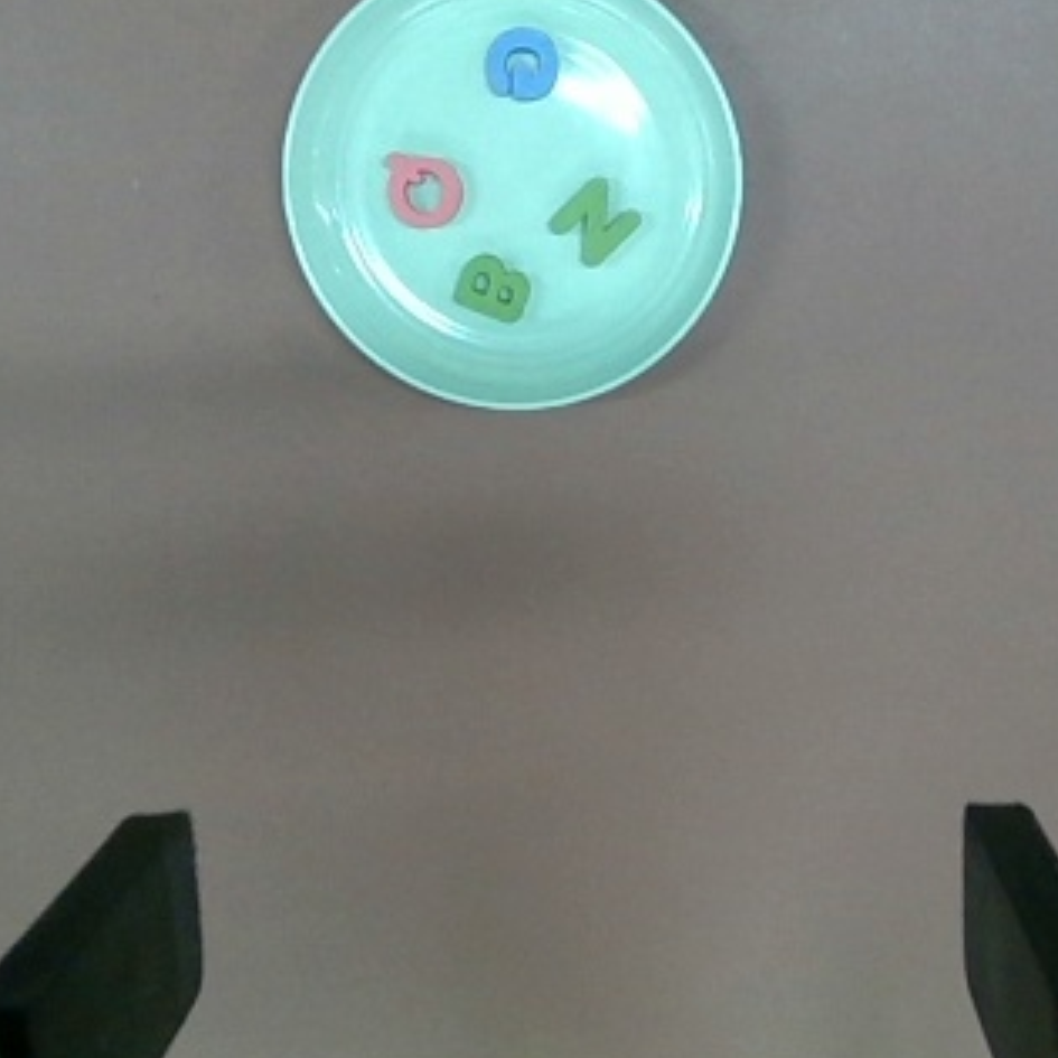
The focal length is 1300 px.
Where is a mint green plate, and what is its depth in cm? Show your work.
Position in the image: (512, 142)
Edge pixels: (283, 178), (740, 178)
Span in pixels = 740 - 283 = 457 px
True span: about 19.8 cm
Distance from the camera = focal length * true span / span in pixels = 1300 * 19.8 / 457 = 56.3 cm
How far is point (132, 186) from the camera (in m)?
0.588
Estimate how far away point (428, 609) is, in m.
0.616
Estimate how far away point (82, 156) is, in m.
0.587
